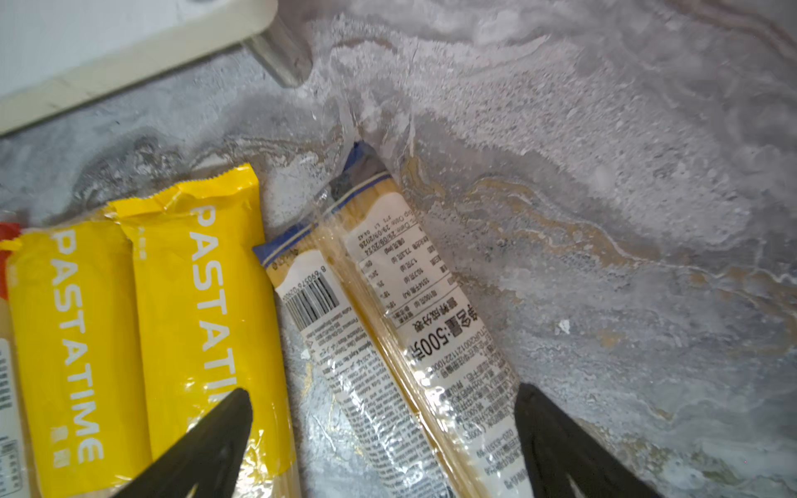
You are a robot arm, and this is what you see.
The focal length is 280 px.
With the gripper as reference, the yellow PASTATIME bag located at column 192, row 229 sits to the left.
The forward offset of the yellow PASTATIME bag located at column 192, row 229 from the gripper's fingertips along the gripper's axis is 81 millimetres.
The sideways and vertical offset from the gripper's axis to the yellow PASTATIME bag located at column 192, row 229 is 101 millimetres left and 25 millimetres up.
